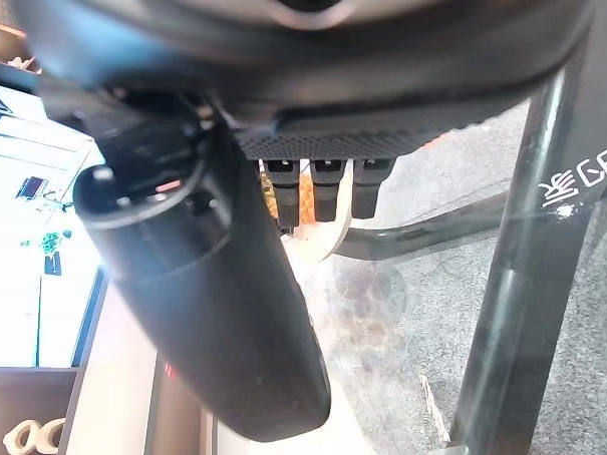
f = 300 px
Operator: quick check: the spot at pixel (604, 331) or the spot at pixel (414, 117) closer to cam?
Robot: Going with the spot at pixel (414, 117).
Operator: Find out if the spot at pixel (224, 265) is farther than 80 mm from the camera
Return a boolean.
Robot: false
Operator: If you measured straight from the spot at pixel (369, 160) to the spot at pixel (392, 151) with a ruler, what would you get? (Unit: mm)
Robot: 35 mm
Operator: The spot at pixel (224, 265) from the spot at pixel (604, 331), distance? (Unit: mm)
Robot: 644 mm
